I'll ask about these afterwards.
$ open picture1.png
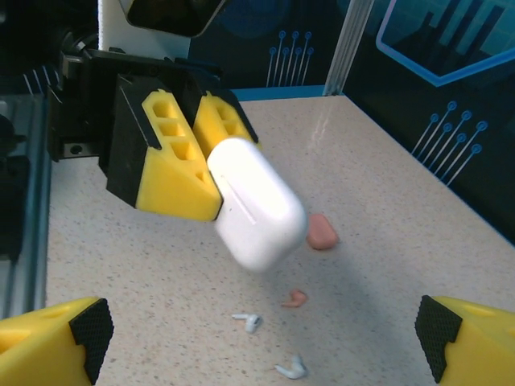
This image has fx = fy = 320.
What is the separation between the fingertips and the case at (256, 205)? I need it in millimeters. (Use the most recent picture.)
About 48 mm straight-line.

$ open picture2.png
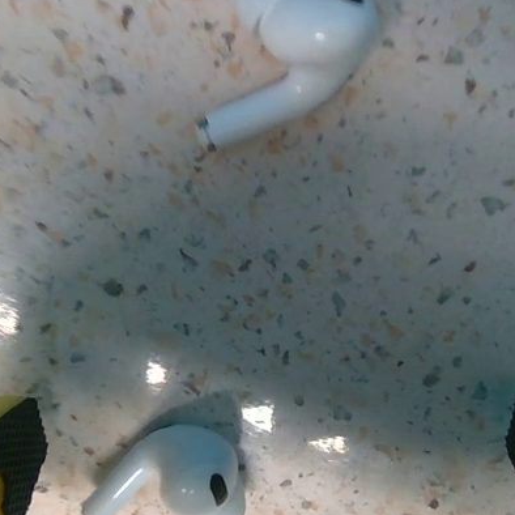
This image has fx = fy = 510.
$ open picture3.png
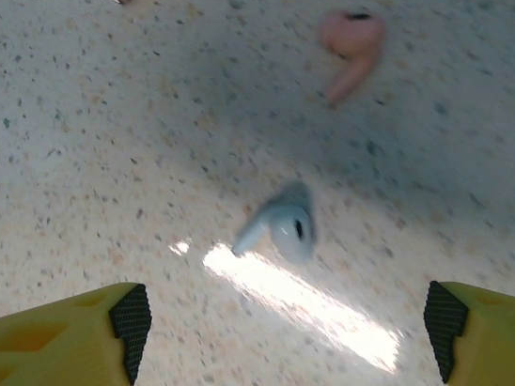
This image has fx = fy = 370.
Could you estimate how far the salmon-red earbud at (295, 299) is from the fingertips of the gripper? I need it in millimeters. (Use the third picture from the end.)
The gap is 324 mm.

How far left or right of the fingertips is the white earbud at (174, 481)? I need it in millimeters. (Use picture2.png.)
Something like 18 mm to the left.

